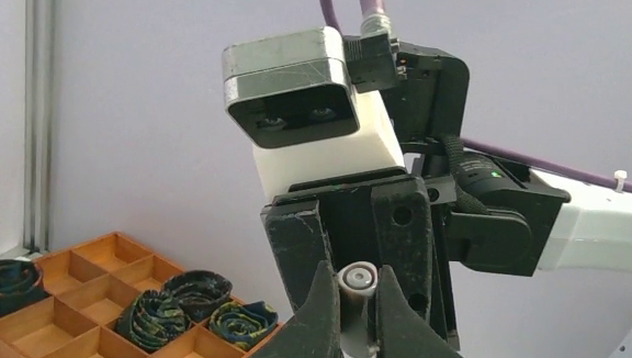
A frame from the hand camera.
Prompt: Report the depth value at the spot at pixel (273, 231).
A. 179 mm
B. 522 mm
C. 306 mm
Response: A

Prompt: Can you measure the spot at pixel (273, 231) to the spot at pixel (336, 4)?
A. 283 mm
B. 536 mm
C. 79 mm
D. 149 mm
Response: B

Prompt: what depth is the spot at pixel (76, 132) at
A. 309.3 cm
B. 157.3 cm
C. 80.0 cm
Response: C

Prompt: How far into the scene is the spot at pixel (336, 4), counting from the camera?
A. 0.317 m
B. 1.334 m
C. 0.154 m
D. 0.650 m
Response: D

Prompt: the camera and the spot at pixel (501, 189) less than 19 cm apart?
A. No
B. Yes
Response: A

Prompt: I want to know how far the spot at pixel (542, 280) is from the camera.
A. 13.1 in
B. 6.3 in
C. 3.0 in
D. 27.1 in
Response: D

